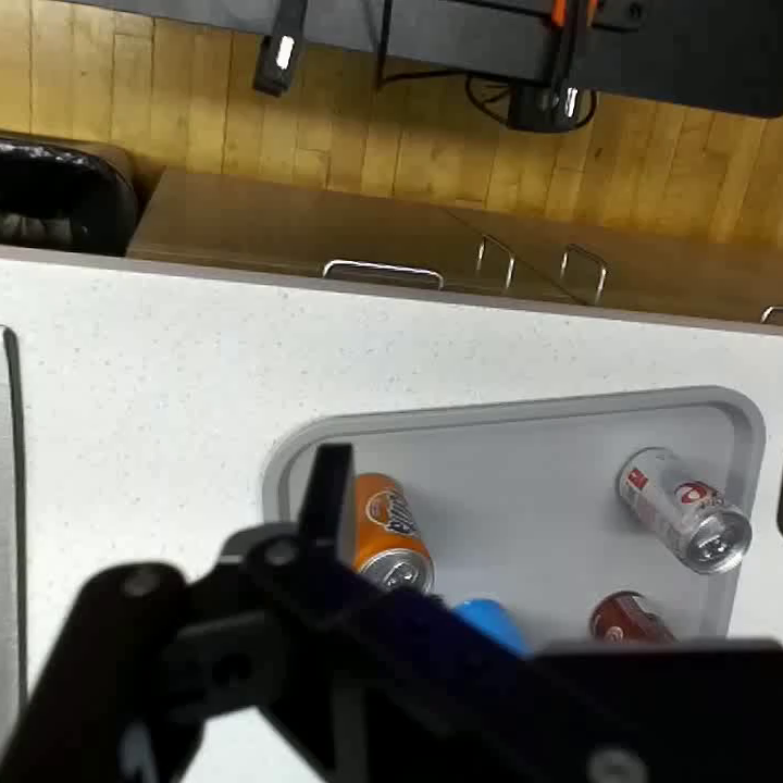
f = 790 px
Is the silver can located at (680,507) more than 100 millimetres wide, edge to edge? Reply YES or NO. NO
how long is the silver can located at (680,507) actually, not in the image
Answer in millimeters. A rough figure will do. 115 millimetres
